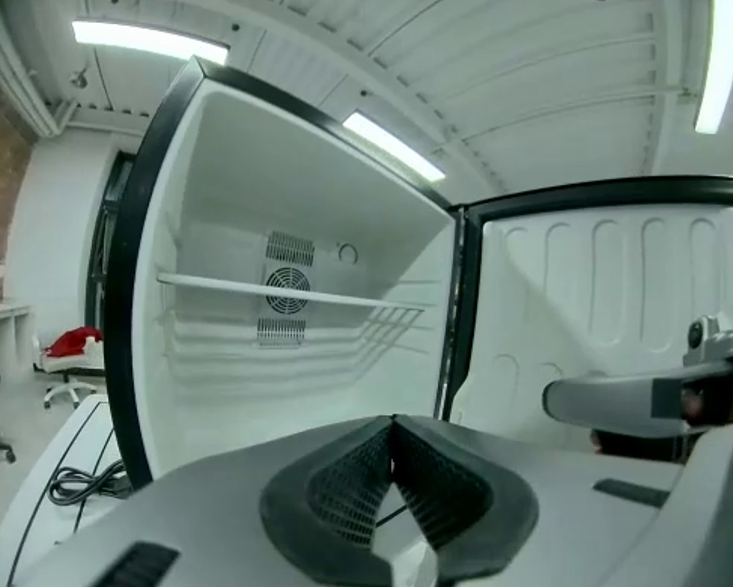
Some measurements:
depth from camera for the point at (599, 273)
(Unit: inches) 7.3 in.
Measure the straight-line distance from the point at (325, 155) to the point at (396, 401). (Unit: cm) 40.7 cm.
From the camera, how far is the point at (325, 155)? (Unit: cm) 22.6 cm.
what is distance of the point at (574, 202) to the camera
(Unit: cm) 20.7 cm.
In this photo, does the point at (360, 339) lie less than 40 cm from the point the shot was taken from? No.
